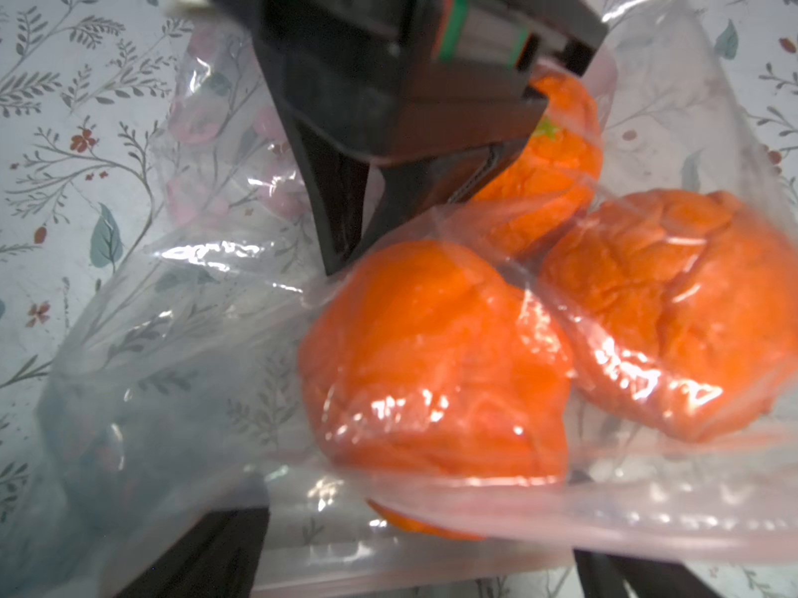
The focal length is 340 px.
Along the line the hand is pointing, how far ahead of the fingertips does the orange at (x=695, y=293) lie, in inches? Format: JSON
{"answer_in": 0.4}
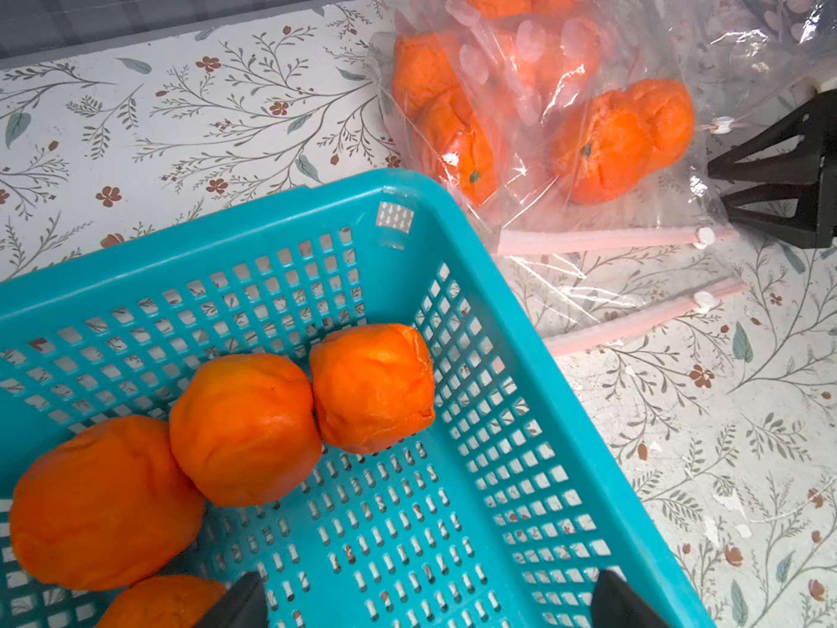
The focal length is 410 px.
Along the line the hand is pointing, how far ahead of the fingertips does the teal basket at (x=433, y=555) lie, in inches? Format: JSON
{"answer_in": 4.0}
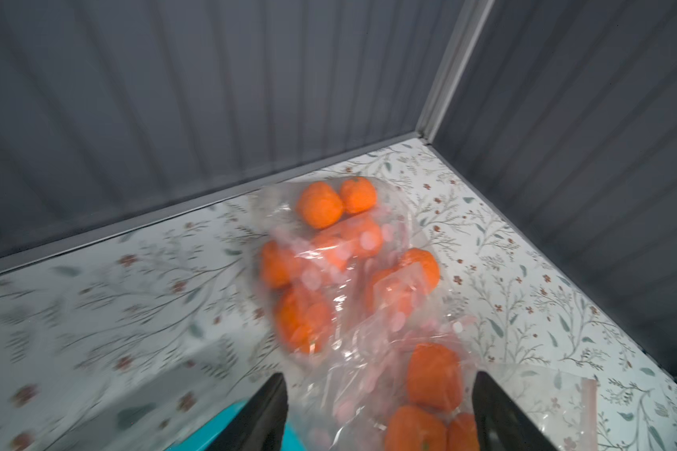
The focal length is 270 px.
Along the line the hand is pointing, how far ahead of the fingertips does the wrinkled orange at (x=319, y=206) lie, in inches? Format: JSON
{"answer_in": 12.0}
